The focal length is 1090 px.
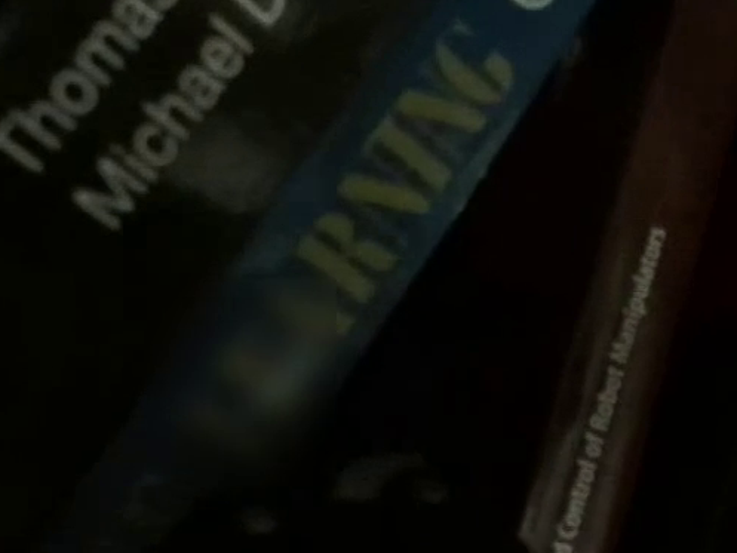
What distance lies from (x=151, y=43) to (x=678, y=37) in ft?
0.350

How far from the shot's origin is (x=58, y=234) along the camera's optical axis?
0.375ft

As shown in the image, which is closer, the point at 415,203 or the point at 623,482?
the point at 415,203

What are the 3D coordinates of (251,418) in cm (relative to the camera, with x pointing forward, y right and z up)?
(12.6, -1.3, -1.6)

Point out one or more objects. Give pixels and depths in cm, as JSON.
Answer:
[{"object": "blue book", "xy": [427, 147], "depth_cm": 13.5}, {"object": "thick black book", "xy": [157, 55], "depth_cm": 11.8}, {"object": "brown spine about robot manipulators", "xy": [641, 264], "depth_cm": 18.4}]

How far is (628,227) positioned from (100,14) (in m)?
0.101

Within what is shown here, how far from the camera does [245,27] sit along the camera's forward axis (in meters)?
0.122

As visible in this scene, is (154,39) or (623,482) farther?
(623,482)

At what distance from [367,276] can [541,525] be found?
0.067m

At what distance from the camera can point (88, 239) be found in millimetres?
115

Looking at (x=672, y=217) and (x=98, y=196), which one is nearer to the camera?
(x=98, y=196)

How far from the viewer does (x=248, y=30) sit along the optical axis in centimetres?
12.2

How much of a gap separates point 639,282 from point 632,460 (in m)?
0.031

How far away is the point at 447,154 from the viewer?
0.136 meters

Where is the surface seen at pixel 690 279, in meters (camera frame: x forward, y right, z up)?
(0.189, 0.057, -0.001)

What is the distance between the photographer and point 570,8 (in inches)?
5.67

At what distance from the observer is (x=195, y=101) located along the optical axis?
0.120 metres

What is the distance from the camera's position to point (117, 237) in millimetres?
116
